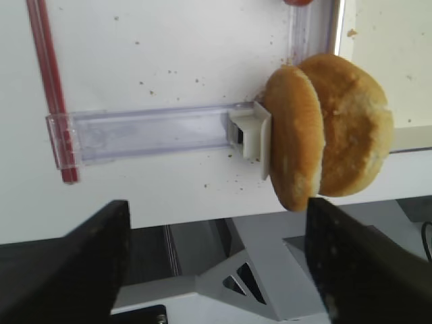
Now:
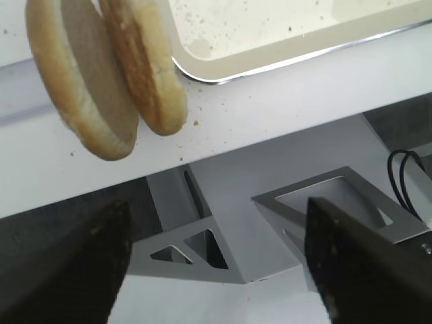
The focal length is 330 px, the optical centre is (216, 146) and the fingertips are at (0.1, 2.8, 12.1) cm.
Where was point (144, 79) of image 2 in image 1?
[337, 154]
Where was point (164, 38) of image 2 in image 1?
[390, 136]
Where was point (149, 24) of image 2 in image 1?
[384, 126]
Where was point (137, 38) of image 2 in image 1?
[356, 128]
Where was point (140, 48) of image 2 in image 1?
[354, 135]
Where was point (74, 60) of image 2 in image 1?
[324, 141]
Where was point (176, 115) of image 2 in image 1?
[361, 187]
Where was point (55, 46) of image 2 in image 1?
[318, 131]
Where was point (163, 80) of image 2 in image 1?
[373, 164]
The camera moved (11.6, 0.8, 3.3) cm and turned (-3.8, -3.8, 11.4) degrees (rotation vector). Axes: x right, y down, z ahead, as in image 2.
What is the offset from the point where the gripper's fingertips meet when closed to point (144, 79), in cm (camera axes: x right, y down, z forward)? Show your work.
Same point in image 1: (337, 154)
Lens distortion: small
Without the rotation = (337, 154) rotated by (3.8, 3.8, -11.4) degrees = (360, 105)
Parallax in x = 360 − 144 = 216 px
Pixels from centre = 360 − 216 = 144 px
Depth = (focal length × move right − pixels from centre × move ahead) / parallax = (330 × 11.6 − 144 × 3.3) / 216 = (3828 − 475.2) / 216 = 3352.8 / 216 = 15.5 cm
Right of the camera = (x − centre x) × depth / focal length = (144 − 216) × 15.5 / 330 = -3.4 cm
Down from the camera = (y − centre y) × depth / focal length = (79 − 146) × 15.5 / 330 = -3.1 cm
From the fingertips = (right, down, depth) − fingertips = (-3.4, -3.1, 15.5) − (0.1, 2.8, 12.1) = (-3.5, -5.9, 3.4) cm
Between the fingers? no
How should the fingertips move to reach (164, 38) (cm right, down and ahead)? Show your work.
Same point in image 1: (390, 136)
Lens distortion: small
Without the rotation = (390, 136) rotated by (3.8, 3.8, -11.4) degrees = (412, 75)
Parallax in x = 412 − 164 = 248 px
Pixels from centre = 412 − 216 = 196 px
Depth = (focal length × move right − pixels from centre × move ahead) / parallax = (330 × 11.6 − 196 × 3.3) / 248 = (3828 − 646.8) / 248 = 3181.2 / 248 = 12.8 cm
Right of the camera = (x − centre x) × depth / focal length = (164 − 216) × 12.8 / 330 = -2.0 cm
Down from the camera = (y − centre y) × depth / focal length = (38 − 146) × 12.8 / 330 = -4.2 cm
From the fingertips = (right, down, depth) − fingertips = (-2.0, -4.2, 12.8) − (0.1, 2.8, 12.1) = (-2.1, -7.0, 0.7) cm
Between the fingers? no
